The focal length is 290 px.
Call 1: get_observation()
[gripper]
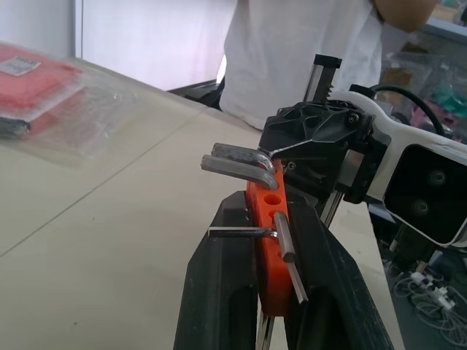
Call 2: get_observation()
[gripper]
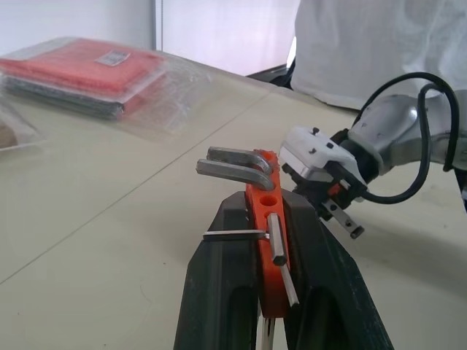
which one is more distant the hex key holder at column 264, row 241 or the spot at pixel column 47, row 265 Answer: spot at pixel column 47, row 265
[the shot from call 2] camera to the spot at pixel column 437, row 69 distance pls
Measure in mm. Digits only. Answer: 588
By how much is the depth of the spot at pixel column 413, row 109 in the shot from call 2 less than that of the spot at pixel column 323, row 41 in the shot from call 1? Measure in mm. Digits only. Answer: 364
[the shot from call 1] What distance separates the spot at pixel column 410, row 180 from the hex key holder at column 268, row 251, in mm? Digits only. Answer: 118
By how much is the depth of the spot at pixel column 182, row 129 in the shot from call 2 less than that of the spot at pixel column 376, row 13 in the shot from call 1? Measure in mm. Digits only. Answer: 121
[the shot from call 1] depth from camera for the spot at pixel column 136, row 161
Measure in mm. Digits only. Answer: 437
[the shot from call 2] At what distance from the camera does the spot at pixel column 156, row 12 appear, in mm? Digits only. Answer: 1020
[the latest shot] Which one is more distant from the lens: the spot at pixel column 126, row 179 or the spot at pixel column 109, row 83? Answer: spot at pixel column 109, row 83
